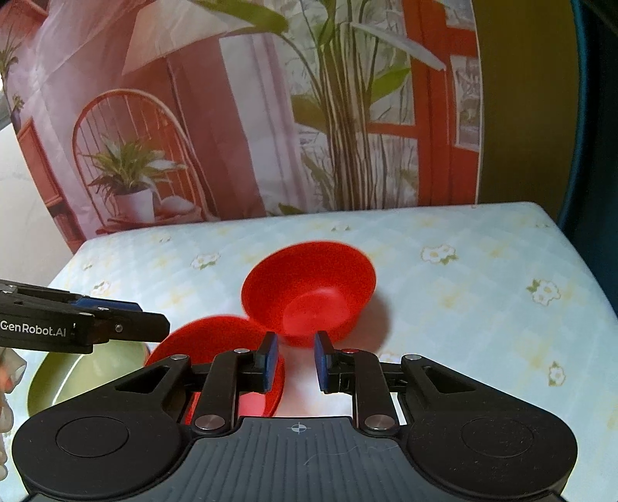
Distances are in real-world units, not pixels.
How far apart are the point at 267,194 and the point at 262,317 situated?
333mm

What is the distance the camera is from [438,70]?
0.995 feet

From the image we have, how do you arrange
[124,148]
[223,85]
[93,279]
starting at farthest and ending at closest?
1. [124,148]
2. [93,279]
3. [223,85]

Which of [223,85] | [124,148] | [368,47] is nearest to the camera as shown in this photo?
[368,47]

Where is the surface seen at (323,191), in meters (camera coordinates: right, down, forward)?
(0.049, -0.140, 0.499)

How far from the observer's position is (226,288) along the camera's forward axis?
347 mm

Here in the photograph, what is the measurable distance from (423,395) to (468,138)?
0.441 m

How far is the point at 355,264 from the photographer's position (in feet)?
0.879

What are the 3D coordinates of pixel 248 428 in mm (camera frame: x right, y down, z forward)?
(-10, 34, 56)

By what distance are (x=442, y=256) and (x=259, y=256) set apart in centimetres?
23.5

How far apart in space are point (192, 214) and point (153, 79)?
0.313 metres

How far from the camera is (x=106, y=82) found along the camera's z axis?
410 millimetres

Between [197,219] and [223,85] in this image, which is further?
[197,219]

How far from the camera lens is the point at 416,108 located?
0.353 m

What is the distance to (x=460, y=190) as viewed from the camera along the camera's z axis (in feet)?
1.347

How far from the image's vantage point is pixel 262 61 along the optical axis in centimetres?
36.2

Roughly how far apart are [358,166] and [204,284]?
305mm

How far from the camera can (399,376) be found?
0.279ft

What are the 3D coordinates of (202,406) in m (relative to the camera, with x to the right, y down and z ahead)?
(-0.023, 0.033, 0.062)

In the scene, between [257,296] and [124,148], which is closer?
[257,296]

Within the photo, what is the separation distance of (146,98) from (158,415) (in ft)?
1.925

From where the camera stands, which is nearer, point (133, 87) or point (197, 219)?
point (133, 87)

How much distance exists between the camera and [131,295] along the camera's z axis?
375mm
